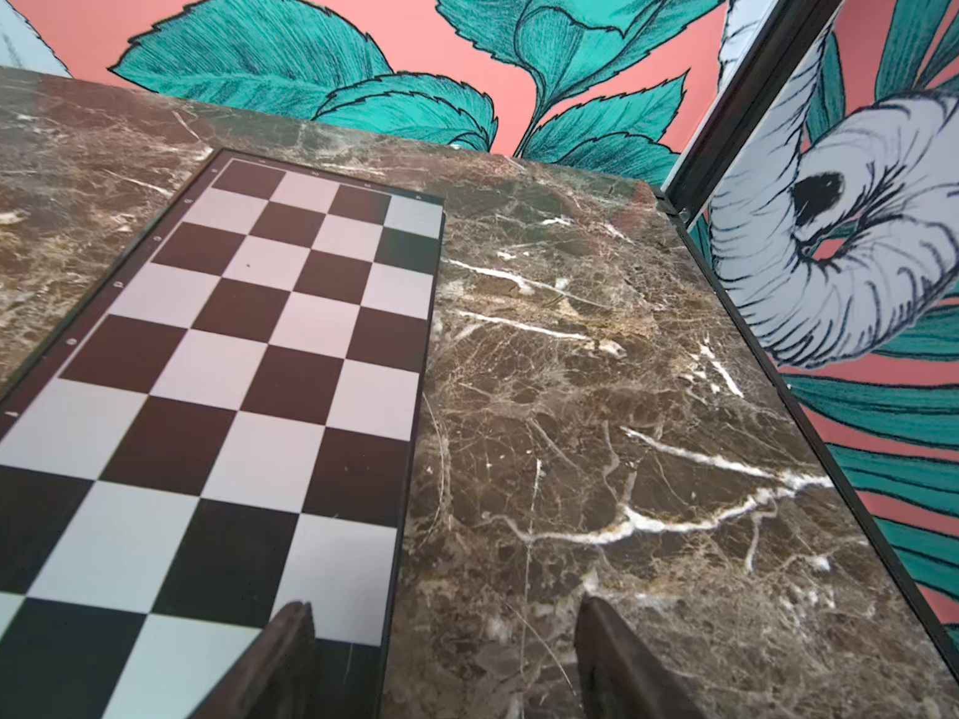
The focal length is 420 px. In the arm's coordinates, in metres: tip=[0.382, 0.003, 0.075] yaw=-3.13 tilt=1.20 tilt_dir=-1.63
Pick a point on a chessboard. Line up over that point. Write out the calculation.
Chessboard: at (247, 360)
Going straight down, the gripper lands at: (406, 670)
Gap right in the image: about -0.074 m
Gap up in the image: about 0.091 m
Image right, in the arm's axes = (cos(yaw), sin(yaw)) = (cos(-3.13), sin(-3.13)) = (-1.000, -0.012)
Image up, in the arm's axes = (-sin(yaw), cos(yaw)) = (0.012, -1.000)
Move = gap right * image right + gap up * image up = -0.074 * (-1.000, -0.012) + 0.091 * (0.012, -1.000) = (0.075, -0.090) m
Goal = tip + move = (0.382, 0.003) + (0.075, -0.090) = (0.457, -0.087) m
Distance to move = sqrt(0.075^2 + (-0.090)^2) = 0.117 m
Lined up before the move (within 0.02 m)? 0.117 >= 0.02, so no
